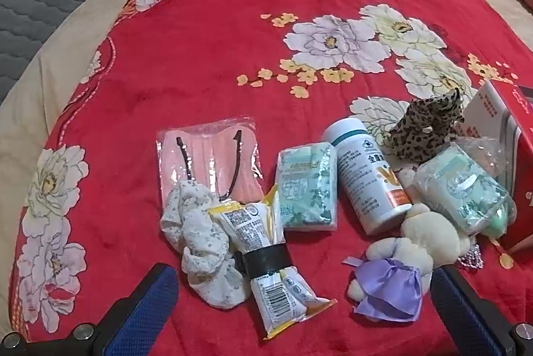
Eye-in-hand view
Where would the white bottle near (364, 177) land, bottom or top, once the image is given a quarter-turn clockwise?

bottom

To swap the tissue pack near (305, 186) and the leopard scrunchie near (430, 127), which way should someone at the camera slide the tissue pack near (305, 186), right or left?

right

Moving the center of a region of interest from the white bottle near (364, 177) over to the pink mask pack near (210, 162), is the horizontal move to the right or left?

left

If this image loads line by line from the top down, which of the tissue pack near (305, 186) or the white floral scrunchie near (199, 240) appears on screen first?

the tissue pack

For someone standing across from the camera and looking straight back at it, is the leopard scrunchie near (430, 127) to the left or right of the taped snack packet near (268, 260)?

left

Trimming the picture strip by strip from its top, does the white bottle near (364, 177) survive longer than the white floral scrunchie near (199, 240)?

no

